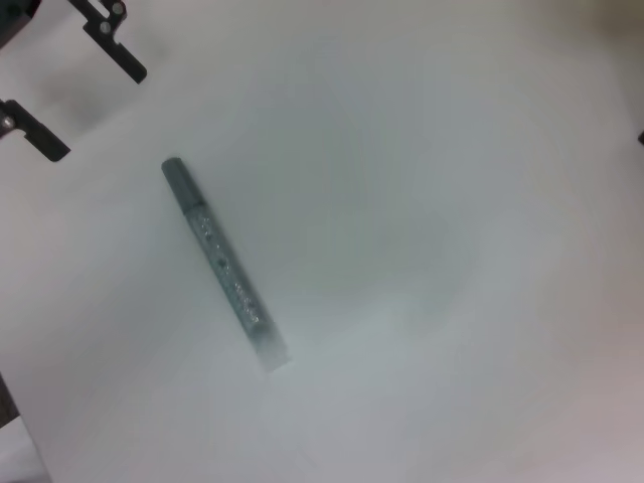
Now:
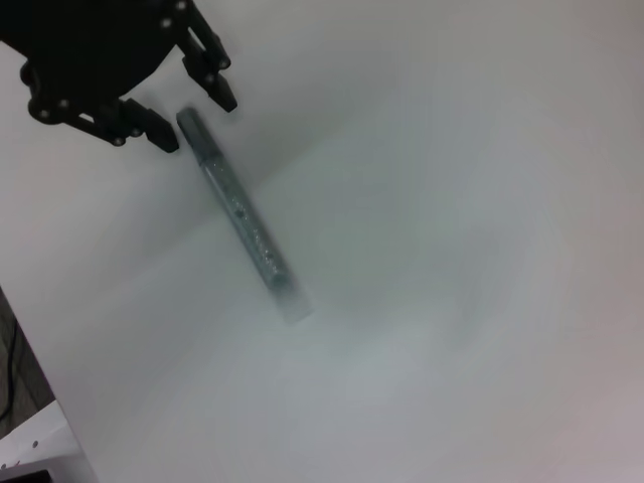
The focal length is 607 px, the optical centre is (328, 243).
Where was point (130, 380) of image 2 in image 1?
[108, 424]
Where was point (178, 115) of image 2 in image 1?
[164, 164]
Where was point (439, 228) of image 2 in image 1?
[412, 283]
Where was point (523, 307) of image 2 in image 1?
[490, 360]
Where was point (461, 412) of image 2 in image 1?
[430, 459]
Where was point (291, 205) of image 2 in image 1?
[272, 255]
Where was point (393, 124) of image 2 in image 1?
[371, 181]
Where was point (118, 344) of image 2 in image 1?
[97, 388]
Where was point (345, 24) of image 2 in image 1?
[327, 83]
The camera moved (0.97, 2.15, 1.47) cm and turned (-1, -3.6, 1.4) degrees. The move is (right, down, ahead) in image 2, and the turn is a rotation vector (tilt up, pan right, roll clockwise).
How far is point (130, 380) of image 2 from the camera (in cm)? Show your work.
Match in image 1: (108, 424)
Lens distortion: small
Without the rotation = (108, 424) rotated by (1, 3.6, -1.4) degrees = (155, 414)
Shift in y = 414 - 380 = 34 px
Pixels from centre = 414 - 243 = 171 px
Depth = (focal length × move down - pixels from centre × move ahead) / shift = (607 × 2.15 - 171 × 1.47) / 34 = (1305.05 - 251.37) / 34 = 1053.68 / 34 = 31.0 cm
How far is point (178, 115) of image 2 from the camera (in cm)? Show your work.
Match in image 1: (164, 164)
Lens distortion: small
Without the rotation = (164, 164) rotated by (1, 3.6, -1.4) degrees = (202, 158)
Shift in y = 158 - 115 = 43 px
Pixels from centre = 158 - 243 = -85 px
Depth = (focal length × move down - pixels from centre × move ahead) / shift = (607 × 2.15 - (-85) × 1.47) / 43 = (1305.05 - (-124.95)) / 43 = 1430 / 43 = 33.3 cm
